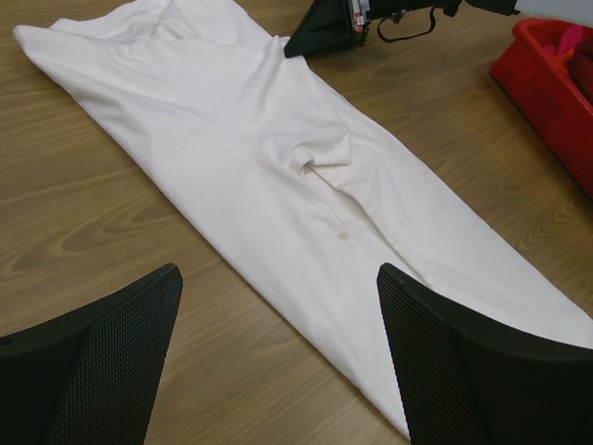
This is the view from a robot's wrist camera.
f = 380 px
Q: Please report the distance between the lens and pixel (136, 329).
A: around 4.3 in
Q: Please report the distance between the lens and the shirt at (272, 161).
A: around 14.8 in
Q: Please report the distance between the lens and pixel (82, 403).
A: around 3.2 in
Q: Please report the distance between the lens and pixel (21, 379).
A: around 2.5 in
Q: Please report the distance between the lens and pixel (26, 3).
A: around 15.3 in
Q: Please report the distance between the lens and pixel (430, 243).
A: around 16.3 in
